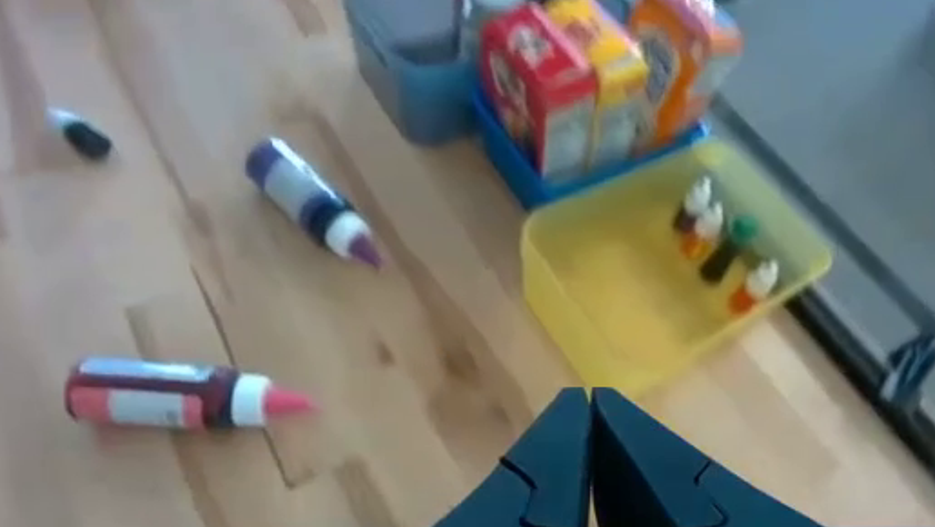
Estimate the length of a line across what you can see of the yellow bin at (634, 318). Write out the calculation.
Real span ~ 19.1 cm
Edges: (548, 331), (770, 182)
Span in the image = sqrt((770 - 548)**2 + (331 - 182)**2) = 267 px
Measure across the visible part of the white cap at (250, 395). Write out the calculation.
Real span ~ 2.8 cm
Edges: (246, 425), (253, 374)
Span in the image = sqrt((253 - 246)**2 + (425 - 374)**2) = 51 px
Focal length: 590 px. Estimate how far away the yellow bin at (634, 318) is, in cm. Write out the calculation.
Depth = focal length * real span / span in the image = 590 * 19.1 / 267 = 42.2 cm
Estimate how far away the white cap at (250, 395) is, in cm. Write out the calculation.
Depth = focal length * real span / span in the image = 590 * 2.8 / 51 = 32.4 cm
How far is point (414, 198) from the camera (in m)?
0.437
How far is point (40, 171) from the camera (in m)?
0.396
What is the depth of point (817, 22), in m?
2.262
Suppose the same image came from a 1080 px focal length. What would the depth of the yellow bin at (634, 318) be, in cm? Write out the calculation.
Depth = focal length * real span / span in the image = 1080 * 19.1 / 267 = 77.3 cm
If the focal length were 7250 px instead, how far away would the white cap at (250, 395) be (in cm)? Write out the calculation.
Depth = focal length * real span / span in the image = 7250 * 2.8 / 51 = 398.0 cm
